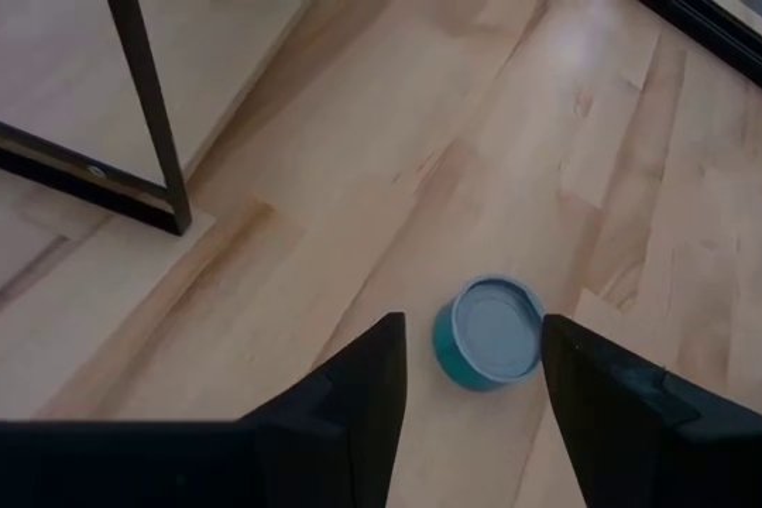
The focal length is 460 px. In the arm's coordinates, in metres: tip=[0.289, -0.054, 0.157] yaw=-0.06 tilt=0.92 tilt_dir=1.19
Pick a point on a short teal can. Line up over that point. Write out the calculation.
Short teal can: at (487, 323)
Going straight down, the gripper lands at: (340, 435)
Error right in the image ≈ 0.077 m
Error up in the image ≈ 0.064 m
Image right, in the arm's axes = (cos(yaw), sin(yaw)) = (cos(-0.06), sin(-0.06)) = (0.998, -0.060)
Image up, in the arm's axes = (-sin(yaw), cos(yaw)) = (0.060, 0.998)
Move = error right × image right + error up × image up = 0.077 × (0.998, -0.060) + 0.064 × (0.060, 0.998) = (0.081, 0.059) m
Goal = tip + move = (0.289, -0.054) + (0.081, 0.059) = (0.370, 0.005) m
Distance to move = √(0.081² + 0.059²) = 0.100 m
Lined up before the move (within 0.02 m)? 0.100 ≥ 0.02, so no
